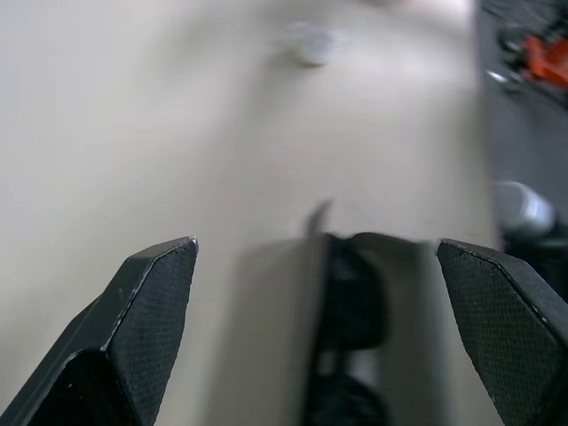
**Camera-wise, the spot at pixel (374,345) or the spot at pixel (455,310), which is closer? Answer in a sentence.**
That's the spot at pixel (455,310).

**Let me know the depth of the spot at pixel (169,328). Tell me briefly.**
Somewhere near 7.9 centimeters.

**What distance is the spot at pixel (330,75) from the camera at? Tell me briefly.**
Depth: 28.8 centimeters.

